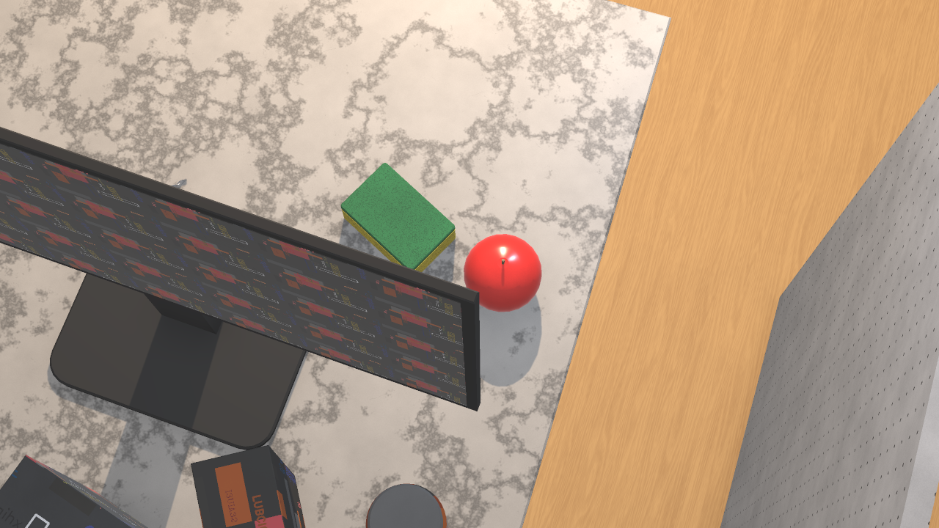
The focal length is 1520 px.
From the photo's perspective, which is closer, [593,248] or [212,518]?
[212,518]

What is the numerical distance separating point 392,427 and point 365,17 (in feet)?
1.34

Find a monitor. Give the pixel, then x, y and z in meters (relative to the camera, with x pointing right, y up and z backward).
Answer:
[226,285], at (-0.178, -0.016, -1.109)

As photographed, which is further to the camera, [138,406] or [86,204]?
[138,406]

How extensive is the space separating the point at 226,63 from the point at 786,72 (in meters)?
1.15

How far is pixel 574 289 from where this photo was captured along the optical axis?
1415 millimetres

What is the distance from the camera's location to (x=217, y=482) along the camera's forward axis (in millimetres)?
1193

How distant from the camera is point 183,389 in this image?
1.38 meters

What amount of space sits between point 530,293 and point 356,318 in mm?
339

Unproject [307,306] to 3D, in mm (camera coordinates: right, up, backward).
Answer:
(-115, -31, -1078)

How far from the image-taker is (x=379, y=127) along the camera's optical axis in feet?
4.79

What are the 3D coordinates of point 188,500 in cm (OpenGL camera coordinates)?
(-25.3, -21.3, -136.4)

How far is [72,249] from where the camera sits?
3.909 feet

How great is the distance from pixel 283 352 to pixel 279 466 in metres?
0.16

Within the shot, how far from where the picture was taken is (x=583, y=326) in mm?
2258

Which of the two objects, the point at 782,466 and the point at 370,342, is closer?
the point at 370,342

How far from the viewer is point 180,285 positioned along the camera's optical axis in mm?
1173

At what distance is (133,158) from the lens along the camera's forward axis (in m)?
1.45
